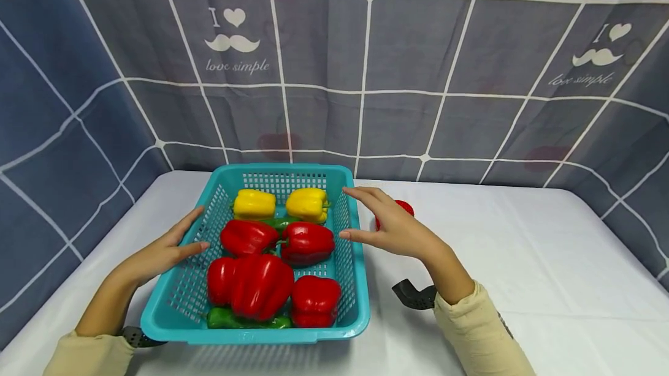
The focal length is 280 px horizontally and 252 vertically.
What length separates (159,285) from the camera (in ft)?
1.131

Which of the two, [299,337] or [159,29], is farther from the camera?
[159,29]

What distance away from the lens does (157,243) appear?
1.225 ft

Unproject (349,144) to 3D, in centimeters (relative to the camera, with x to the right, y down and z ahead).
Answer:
(3.4, -10.7, 62.6)

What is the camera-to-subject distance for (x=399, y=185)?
0.703 m

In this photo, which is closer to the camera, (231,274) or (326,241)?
(231,274)

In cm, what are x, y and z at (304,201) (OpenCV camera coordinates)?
(-5.6, 2.9, 52.7)

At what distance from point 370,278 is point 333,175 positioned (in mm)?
225

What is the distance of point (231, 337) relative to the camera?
1.023 ft

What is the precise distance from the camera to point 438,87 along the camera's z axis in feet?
1.760

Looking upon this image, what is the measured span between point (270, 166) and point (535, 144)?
57.0 cm

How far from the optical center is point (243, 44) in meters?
0.491

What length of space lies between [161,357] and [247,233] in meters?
0.213

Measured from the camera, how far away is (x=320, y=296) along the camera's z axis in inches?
14.56

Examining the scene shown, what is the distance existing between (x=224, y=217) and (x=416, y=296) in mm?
363

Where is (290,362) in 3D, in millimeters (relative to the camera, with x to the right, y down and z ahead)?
(-60, 263, 375)

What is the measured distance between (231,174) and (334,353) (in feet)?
1.266

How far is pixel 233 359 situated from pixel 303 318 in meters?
0.129

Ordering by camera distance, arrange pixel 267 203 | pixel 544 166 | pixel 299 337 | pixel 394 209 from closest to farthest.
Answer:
pixel 299 337
pixel 394 209
pixel 267 203
pixel 544 166

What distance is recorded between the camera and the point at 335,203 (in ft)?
1.882

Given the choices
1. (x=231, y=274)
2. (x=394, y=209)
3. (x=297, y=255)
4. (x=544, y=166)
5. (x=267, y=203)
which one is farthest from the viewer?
(x=544, y=166)

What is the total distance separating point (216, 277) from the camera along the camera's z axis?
0.402 m

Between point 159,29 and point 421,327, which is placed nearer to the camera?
point 421,327
